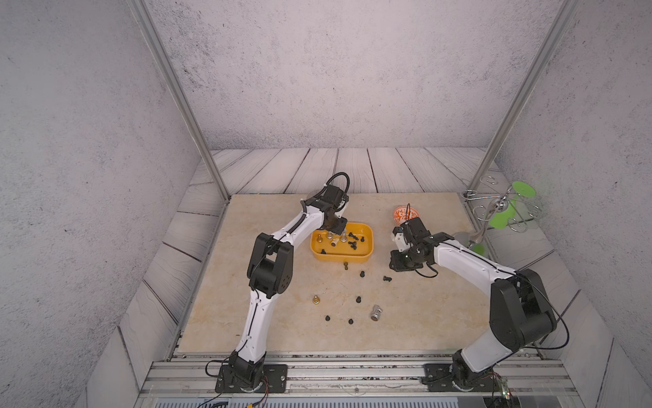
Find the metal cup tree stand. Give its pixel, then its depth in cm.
(506, 208), 82.1 cm
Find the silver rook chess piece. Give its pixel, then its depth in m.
(376, 310), 0.869 m
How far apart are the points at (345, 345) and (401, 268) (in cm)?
30.1
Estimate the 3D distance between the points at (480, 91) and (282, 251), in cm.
87.8
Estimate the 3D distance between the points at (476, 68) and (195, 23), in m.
0.890
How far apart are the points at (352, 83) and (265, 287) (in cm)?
72.3
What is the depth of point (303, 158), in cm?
112.7
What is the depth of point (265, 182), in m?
1.214
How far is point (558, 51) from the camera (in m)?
0.768
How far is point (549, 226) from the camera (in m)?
0.812
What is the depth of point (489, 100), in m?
0.925
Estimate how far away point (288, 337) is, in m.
0.837
